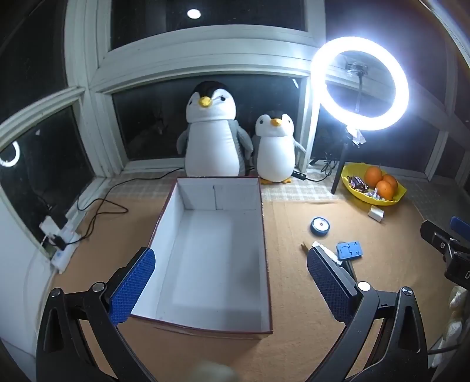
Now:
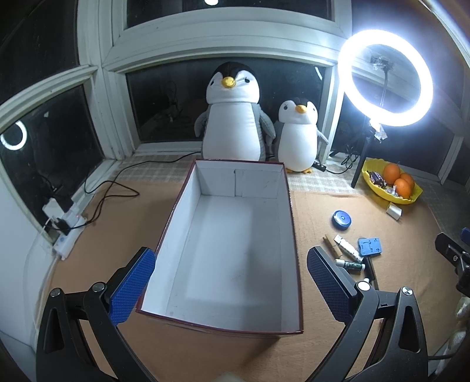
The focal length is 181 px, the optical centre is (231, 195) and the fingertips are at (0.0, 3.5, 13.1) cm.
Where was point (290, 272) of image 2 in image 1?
[264, 279]
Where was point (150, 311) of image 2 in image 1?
[142, 315]
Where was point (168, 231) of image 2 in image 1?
[153, 245]
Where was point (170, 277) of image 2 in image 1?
[158, 286]
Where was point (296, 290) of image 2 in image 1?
[267, 296]
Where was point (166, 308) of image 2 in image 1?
[155, 314]
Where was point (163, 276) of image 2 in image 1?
[151, 284]
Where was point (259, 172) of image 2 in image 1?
[236, 187]
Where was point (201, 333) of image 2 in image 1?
[189, 336]
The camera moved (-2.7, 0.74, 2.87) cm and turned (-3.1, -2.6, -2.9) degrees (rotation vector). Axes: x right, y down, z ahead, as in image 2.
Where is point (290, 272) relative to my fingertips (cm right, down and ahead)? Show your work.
Same point in image 1: (264, 279)
Lens distortion: too large to triangulate
Depth ≈ 22.6 cm
Right of the camera ≈ 8.3 cm
Down from the camera ≈ 10.8 cm
From the fingertips = (right, down, depth) - fingertips = (8.3, 10.8, 22.6) - (0.0, 3.5, 13.1) = (8.3, 7.3, 9.5) cm
If I closed now, would that point be between the fingertips? no
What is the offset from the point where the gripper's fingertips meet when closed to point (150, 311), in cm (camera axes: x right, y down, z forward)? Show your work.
Same point in image 1: (142, 315)
Lens distortion: too large to triangulate
Depth ≈ 18.4 cm
Right of the camera ≈ -10.7 cm
Down from the camera ≈ 15.2 cm
From the fingertips = (right, down, depth) - fingertips = (-10.7, 15.2, 18.4) - (0.0, 3.5, 13.1) = (-10.7, 11.7, 5.3) cm
If I closed now, would that point be between the fingertips? no
